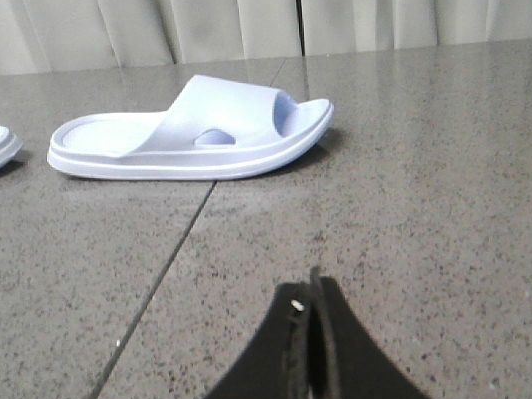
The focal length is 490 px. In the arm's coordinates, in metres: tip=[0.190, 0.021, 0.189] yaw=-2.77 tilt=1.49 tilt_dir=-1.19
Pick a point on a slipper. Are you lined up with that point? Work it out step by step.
Slipper: pixel (225, 130)
Spot straight below the gripper: below the picture
Gap right in the picture ~ -0.065 m
Gap up in the picture ~ 0.260 m
Picture right, in the arm's axes = (cos(yaw), sin(yaw)) = (cos(-2.77), sin(-2.77)) = (-0.932, -0.363)
Picture up, in the arm's axes = (-sin(yaw), cos(yaw)) = (0.363, -0.932)
Move = gap right * picture right + gap up * picture up = -0.065 * (-0.932, -0.363) + 0.260 * (0.363, -0.932) = (0.155, -0.219) m
New position = tip + move = (0.190, 0.021) + (0.155, -0.219) = (0.345, -0.198) m
Length of the move = sqrt(0.155**2 + (-0.219)**2) = 0.268 m
Lined up (within 0.02 m)? 0.268 >= 0.02, so no
